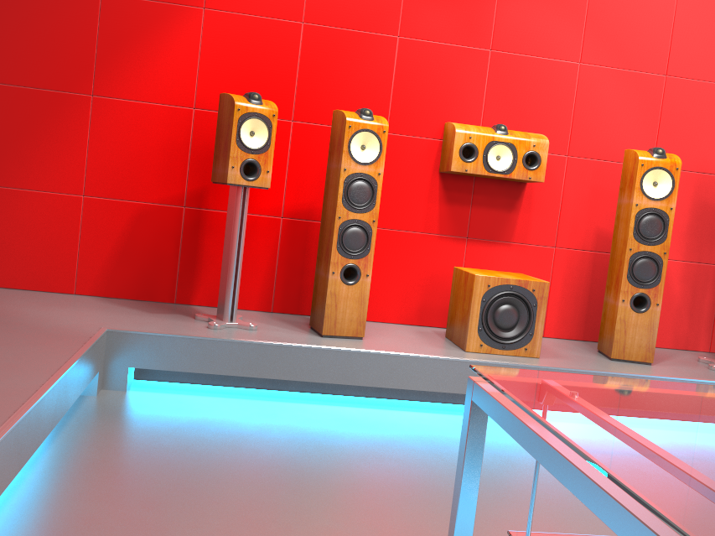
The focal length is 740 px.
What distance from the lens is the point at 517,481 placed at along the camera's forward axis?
2.54m

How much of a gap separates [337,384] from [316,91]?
1.50 metres

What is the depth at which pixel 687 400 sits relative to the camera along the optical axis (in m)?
0.89

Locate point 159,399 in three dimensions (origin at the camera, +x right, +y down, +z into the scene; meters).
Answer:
(-0.80, 0.53, 2.98)

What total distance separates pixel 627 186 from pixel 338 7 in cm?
171

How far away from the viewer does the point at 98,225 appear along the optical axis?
3711 millimetres

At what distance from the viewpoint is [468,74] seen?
12.8 ft

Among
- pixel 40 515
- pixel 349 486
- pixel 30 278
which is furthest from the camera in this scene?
pixel 30 278

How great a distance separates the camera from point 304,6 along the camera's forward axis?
375 centimetres

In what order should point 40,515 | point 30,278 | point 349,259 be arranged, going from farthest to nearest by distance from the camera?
1. point 30,278
2. point 349,259
3. point 40,515

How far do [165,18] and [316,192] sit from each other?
115cm

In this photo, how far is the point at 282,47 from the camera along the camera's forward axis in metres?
3.75

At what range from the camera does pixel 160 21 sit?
12.0 ft

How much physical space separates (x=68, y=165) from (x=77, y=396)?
154cm

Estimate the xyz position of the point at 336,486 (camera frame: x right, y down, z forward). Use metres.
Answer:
(-0.06, 0.67, 2.31)

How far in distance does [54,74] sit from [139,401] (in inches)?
68.7

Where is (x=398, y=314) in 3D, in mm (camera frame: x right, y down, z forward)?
(220, 251, 3994)

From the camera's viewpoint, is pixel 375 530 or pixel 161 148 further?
pixel 161 148

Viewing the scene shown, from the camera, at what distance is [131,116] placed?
3.68 metres

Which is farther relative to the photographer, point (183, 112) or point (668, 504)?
point (183, 112)

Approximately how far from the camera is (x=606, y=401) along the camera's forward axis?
84 centimetres

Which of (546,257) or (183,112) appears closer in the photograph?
(183,112)

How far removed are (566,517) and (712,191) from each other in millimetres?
2619
